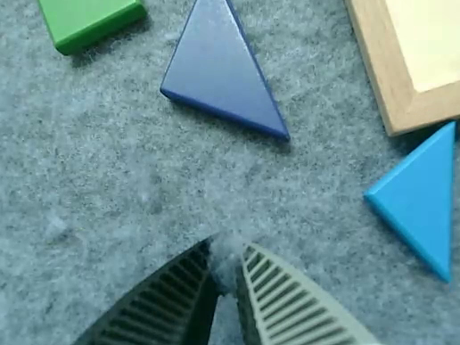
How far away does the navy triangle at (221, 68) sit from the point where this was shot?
approximately 0.132 m
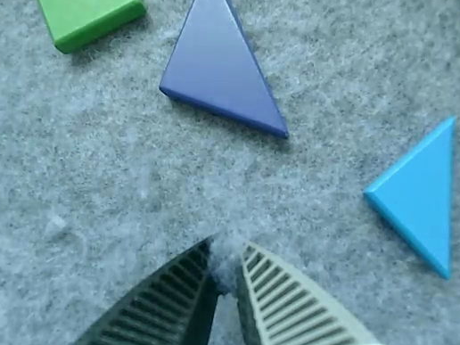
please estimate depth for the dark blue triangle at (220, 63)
approximately 0.133 m
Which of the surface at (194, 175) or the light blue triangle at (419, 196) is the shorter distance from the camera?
the light blue triangle at (419, 196)
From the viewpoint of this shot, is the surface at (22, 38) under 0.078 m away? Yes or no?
no
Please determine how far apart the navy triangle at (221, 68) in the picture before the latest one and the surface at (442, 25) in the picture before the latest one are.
approximately 0.069 m
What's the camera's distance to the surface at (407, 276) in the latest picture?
approximately 0.122 m
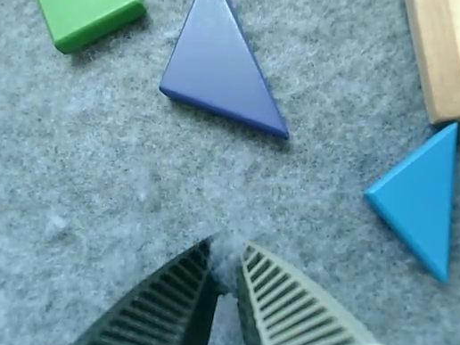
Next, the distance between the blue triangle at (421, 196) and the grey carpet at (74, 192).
approximately 0.116 m
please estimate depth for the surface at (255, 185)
approximately 0.134 m
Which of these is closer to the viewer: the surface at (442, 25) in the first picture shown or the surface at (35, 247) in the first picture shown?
the surface at (442, 25) in the first picture shown
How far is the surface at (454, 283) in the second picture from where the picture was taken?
approximately 0.119 m
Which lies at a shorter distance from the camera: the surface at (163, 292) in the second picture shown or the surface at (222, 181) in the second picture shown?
the surface at (163, 292) in the second picture shown
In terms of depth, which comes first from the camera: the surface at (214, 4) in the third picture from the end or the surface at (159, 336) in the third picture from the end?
the surface at (159, 336) in the third picture from the end
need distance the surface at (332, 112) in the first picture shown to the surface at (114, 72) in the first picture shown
approximately 0.079 m
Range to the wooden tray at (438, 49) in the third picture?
approximately 0.120 m
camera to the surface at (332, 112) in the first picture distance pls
approximately 0.132 m
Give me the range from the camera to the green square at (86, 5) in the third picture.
approximately 0.145 m
